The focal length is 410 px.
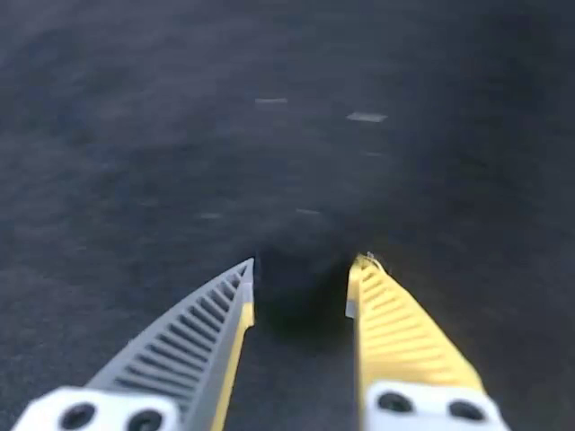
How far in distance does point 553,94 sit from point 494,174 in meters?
0.026

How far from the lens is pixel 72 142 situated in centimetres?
12.7

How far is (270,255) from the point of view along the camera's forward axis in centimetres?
13.7

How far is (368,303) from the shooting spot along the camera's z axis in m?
0.103

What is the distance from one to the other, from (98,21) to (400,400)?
4.73 inches

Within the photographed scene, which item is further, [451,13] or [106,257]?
[106,257]

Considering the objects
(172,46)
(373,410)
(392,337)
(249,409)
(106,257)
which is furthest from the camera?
(249,409)

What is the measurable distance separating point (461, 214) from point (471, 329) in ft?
0.154

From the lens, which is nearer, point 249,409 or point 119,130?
point 119,130

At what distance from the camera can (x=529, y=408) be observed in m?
0.163

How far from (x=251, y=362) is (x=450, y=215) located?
0.091 m

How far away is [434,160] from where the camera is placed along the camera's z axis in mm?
122

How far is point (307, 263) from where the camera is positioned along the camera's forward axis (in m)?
0.138

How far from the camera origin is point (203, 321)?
10.0 centimetres

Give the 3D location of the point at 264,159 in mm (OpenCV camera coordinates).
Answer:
(-4, -16, 126)

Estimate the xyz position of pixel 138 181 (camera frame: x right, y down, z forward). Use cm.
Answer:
(-4.4, -0.9, 13.0)

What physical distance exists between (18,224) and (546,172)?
0.166m

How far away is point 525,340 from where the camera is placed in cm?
14.8

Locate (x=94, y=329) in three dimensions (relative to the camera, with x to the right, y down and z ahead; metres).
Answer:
(-0.068, 0.044, 0.153)

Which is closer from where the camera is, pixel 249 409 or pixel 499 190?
pixel 499 190

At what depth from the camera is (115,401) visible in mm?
70

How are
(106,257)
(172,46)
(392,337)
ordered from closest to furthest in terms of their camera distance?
(392,337), (172,46), (106,257)

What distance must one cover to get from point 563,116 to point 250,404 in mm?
148
